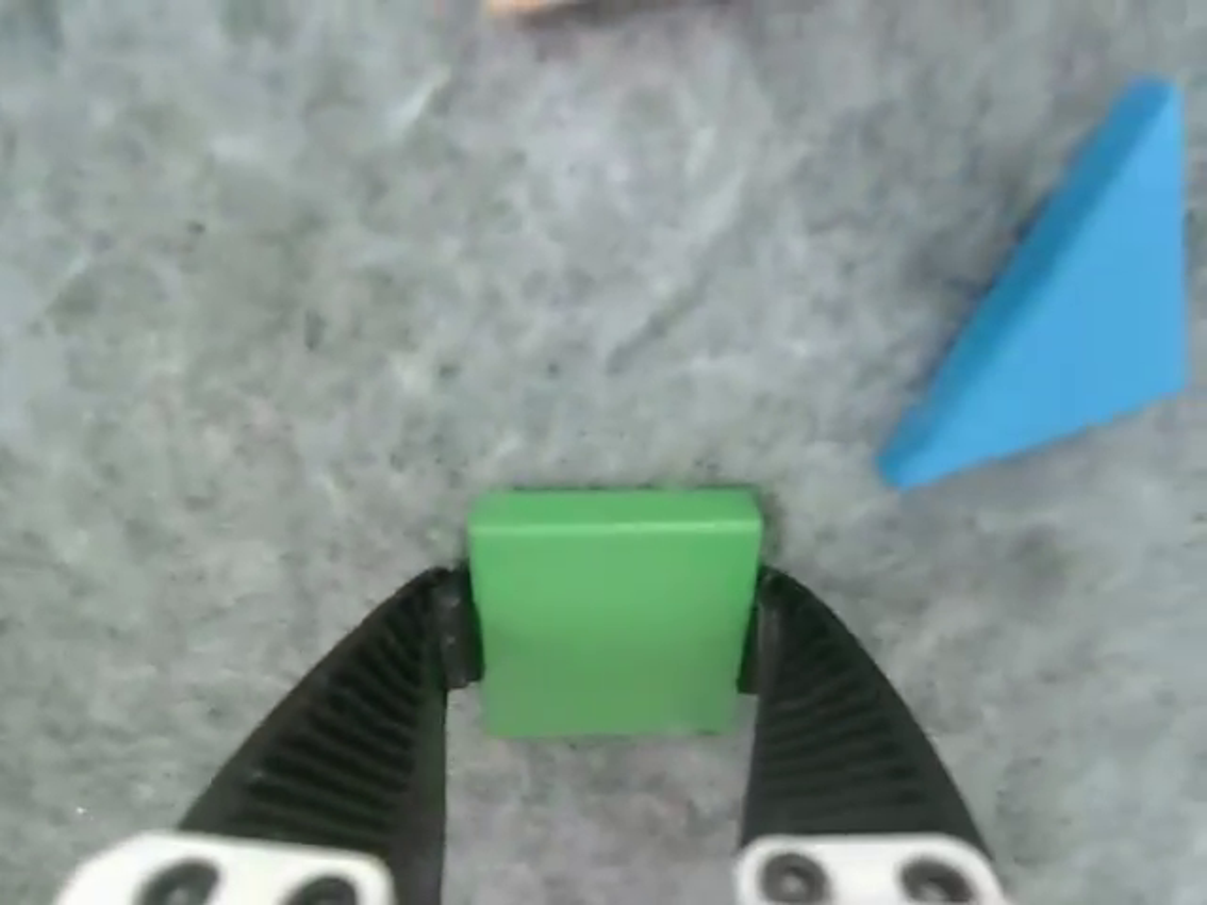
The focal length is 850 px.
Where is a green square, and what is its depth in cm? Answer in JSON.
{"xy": [608, 615], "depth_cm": 10.7}
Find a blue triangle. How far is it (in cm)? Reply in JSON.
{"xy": [1064, 312], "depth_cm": 9.0}
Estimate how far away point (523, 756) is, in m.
0.131
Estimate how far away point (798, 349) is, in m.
0.102
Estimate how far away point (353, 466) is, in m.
0.108
